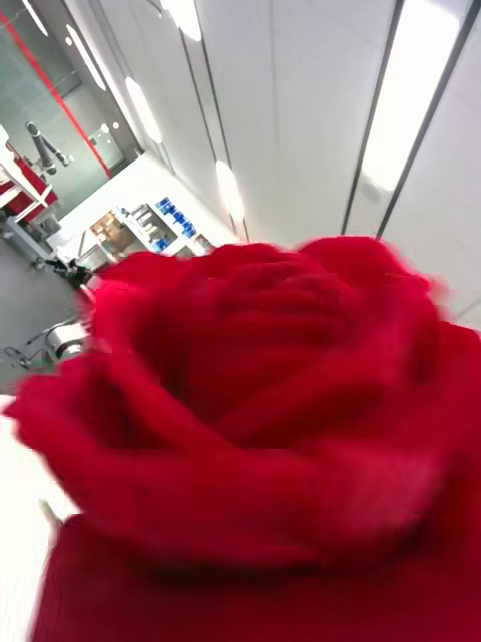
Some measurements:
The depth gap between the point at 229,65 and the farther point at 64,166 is 9 ft.
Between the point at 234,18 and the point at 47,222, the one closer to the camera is the point at 234,18.
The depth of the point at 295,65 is 9 ft.
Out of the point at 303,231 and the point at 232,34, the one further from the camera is the point at 303,231.
